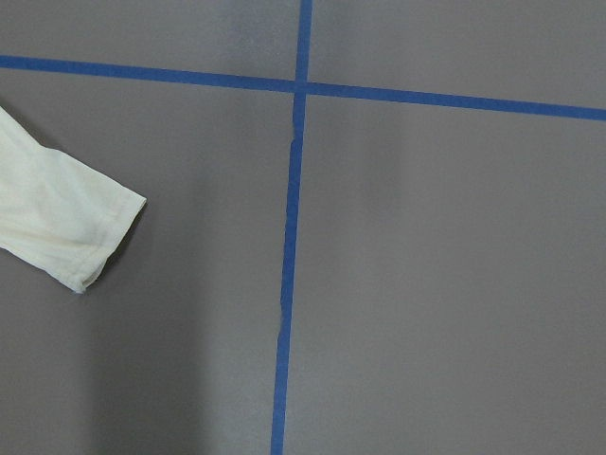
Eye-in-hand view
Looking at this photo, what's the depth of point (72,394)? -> Close to 34.2 cm.
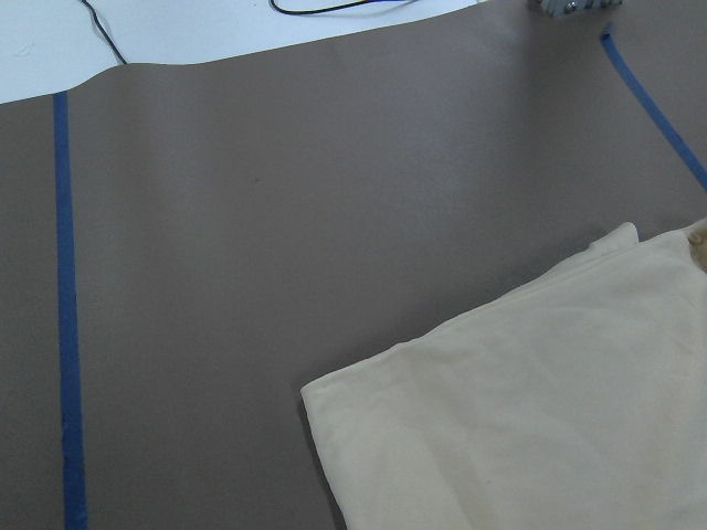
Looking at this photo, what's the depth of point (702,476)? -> Close to 24.7 cm.
